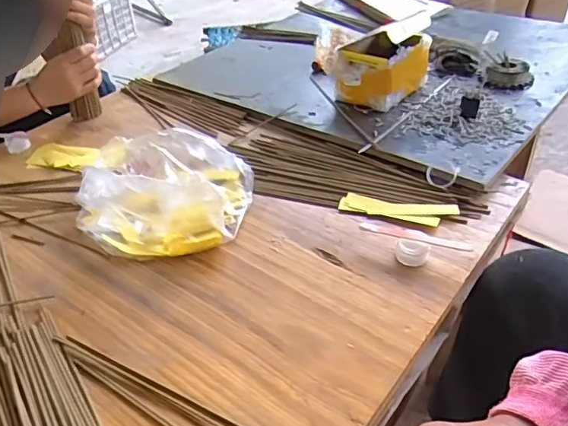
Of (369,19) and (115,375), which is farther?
(369,19)

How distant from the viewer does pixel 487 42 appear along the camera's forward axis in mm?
980

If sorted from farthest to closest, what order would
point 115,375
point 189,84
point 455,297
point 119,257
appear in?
1. point 189,84
2. point 119,257
3. point 455,297
4. point 115,375

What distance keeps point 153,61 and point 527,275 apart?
206.5cm

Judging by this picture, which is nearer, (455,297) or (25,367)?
(25,367)

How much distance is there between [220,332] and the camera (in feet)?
1.670

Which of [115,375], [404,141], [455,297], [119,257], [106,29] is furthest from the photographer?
[106,29]

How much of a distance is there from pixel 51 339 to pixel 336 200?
377 mm

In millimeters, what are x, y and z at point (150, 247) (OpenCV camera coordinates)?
(-160, 41, 592)

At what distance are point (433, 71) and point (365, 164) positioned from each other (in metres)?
0.331

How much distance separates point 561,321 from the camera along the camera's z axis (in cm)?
50.2

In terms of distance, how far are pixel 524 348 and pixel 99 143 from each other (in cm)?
69.8

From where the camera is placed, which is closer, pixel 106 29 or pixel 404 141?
pixel 404 141

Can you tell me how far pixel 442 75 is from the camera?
2.956ft

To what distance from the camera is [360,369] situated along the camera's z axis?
46.9 centimetres

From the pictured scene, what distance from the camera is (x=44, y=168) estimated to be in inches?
30.06

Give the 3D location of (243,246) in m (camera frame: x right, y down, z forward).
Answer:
(-0.049, 0.041, 0.609)

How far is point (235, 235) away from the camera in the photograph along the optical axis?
2.039ft

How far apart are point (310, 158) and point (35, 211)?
0.401 m

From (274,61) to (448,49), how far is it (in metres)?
0.336

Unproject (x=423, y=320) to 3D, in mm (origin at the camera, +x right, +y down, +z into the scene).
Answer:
(138, 106, 508)

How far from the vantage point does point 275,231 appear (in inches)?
24.76

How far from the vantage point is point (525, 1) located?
2034 mm
